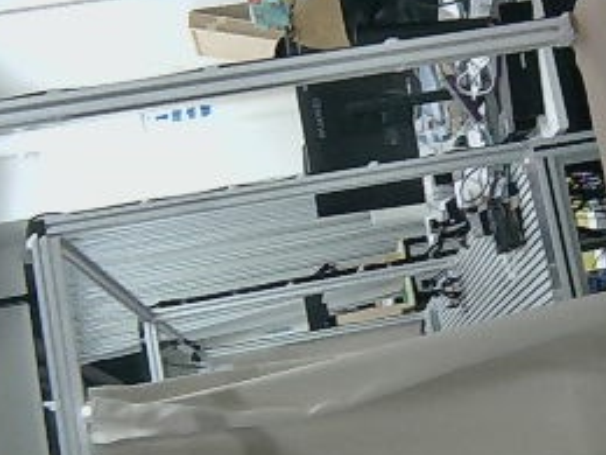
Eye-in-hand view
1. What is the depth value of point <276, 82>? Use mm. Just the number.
1473
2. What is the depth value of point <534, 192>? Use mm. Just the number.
2065
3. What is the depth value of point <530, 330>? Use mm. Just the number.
1923
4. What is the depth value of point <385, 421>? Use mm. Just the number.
1933
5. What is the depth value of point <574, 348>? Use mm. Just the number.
1930
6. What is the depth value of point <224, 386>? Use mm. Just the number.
1966
